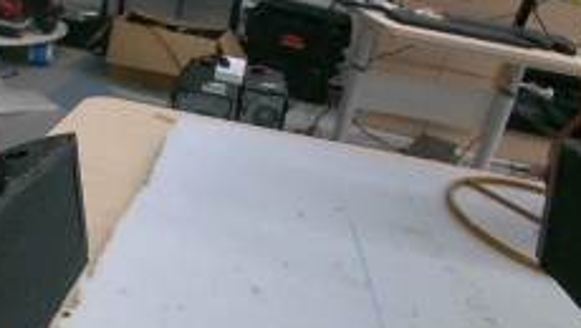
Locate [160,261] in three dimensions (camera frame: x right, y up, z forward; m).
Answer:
(-0.065, -0.048, 0.271)

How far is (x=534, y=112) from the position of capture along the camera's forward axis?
2913 mm

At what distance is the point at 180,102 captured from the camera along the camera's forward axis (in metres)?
1.53

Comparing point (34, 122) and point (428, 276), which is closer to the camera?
point (428, 276)

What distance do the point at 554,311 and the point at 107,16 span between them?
3.17 metres

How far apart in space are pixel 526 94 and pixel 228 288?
2926 mm

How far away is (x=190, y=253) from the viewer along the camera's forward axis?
0.28 m

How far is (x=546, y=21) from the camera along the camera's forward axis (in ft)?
8.67

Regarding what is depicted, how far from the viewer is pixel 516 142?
9.743 ft

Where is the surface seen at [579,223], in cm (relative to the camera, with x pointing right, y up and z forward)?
(4.7, -1.0, 9.3)

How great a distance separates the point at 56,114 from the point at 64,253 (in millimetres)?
2212

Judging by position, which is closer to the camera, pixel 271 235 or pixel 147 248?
pixel 147 248

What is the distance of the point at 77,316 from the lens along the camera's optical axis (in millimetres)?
222

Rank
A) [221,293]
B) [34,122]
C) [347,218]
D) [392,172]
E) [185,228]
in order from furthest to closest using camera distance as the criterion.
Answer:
1. [34,122]
2. [392,172]
3. [347,218]
4. [185,228]
5. [221,293]

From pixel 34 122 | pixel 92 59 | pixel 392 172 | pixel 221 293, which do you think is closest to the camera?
pixel 221 293

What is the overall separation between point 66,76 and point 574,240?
107.17 inches

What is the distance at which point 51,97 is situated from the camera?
7.421ft

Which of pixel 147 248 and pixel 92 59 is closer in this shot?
pixel 147 248

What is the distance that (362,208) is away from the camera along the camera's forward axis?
384 millimetres

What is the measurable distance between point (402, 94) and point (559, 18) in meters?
1.16

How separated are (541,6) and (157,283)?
2796mm

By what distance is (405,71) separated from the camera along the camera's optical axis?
274.3 cm

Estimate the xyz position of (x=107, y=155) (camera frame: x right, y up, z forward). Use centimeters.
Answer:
(-13.6, 0.7, 39.9)
